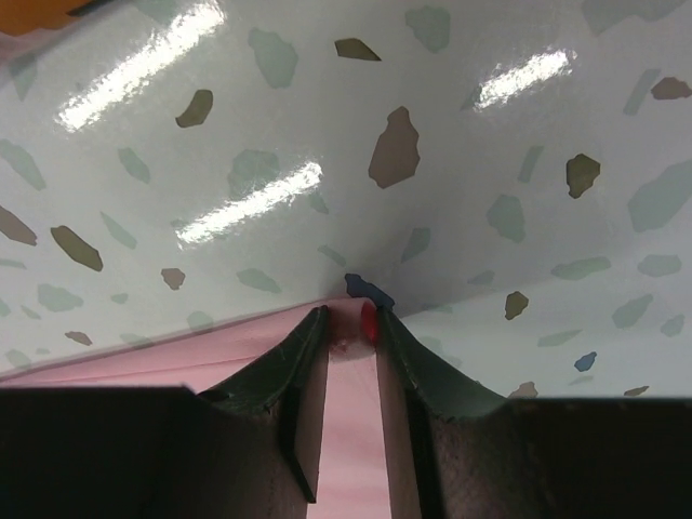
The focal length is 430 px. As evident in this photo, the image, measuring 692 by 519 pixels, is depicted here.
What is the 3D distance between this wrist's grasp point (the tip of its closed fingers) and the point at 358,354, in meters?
0.02

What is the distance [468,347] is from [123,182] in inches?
5.08

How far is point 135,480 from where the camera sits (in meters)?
0.03

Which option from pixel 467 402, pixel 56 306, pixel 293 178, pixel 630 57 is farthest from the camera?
pixel 56 306

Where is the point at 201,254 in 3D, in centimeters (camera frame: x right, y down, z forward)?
(-5.2, -0.4, 14.3)

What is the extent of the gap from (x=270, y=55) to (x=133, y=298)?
10.8 cm

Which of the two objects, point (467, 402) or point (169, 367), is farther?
point (169, 367)

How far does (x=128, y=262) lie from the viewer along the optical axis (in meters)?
0.15

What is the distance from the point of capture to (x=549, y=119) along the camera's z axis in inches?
4.06

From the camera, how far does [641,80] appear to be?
0.10 meters

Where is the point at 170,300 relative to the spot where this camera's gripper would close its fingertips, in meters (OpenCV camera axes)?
(-0.068, -0.005, 0.010)

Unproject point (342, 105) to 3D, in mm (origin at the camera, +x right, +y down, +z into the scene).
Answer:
(-3, -40, 107)

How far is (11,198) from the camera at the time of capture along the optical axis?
5.39 inches

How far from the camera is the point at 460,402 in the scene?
2.79 inches

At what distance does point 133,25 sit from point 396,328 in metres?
0.10

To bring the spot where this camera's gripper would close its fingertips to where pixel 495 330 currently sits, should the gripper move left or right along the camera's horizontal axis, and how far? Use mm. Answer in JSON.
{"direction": "right", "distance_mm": 52}

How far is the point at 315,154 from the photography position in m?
0.12

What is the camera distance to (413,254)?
0.438ft

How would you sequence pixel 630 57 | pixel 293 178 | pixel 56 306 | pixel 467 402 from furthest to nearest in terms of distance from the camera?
pixel 56 306 → pixel 293 178 → pixel 630 57 → pixel 467 402

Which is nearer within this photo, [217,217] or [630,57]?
[630,57]

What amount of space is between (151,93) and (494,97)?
0.285ft

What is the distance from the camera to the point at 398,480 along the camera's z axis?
0.09 m

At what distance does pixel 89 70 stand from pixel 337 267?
0.09 meters

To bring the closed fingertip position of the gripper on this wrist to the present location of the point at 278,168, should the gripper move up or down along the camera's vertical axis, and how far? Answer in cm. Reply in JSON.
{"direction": "up", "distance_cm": 4.5}

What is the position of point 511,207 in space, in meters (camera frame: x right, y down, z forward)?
(0.044, -0.017, 0.119)

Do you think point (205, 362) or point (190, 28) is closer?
point (190, 28)

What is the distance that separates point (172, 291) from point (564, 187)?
0.441 ft
